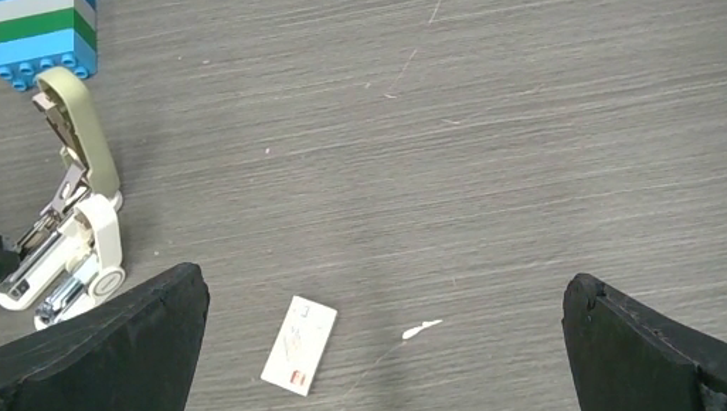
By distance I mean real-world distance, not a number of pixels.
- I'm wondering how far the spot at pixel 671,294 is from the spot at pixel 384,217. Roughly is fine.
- Close to 19 centimeters.
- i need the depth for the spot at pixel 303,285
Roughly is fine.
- I'd estimate 41 centimeters.
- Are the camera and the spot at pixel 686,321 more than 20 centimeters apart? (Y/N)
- Y
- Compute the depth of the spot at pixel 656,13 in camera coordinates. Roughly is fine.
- Somewhere near 44 centimeters.
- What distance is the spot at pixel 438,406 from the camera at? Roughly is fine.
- That's 37 centimeters.
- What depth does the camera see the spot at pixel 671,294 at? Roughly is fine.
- Roughly 38 centimeters from the viewpoint.
